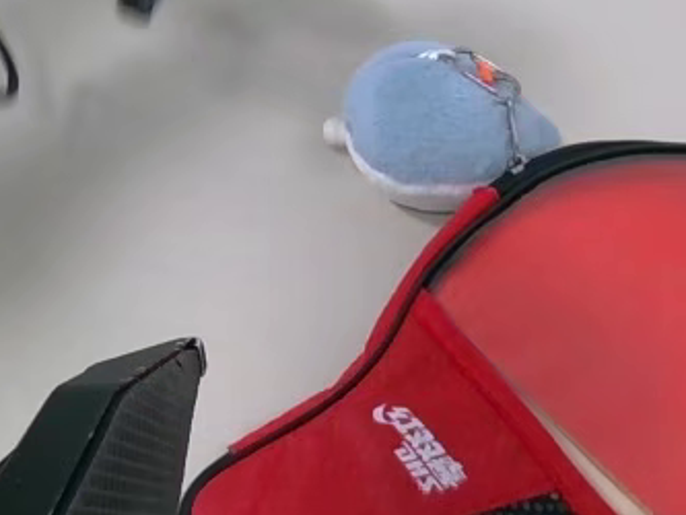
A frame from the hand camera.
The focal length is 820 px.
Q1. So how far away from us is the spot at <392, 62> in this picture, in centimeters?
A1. Approximately 36.2 cm.

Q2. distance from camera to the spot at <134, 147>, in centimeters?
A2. That's 37.9 cm.

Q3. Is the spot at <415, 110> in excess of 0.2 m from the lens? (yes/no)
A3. Yes.

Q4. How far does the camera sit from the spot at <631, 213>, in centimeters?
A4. Around 33.1 cm.

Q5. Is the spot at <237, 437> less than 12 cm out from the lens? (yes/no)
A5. No.

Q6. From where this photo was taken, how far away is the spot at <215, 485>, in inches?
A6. 10.6 in or so.

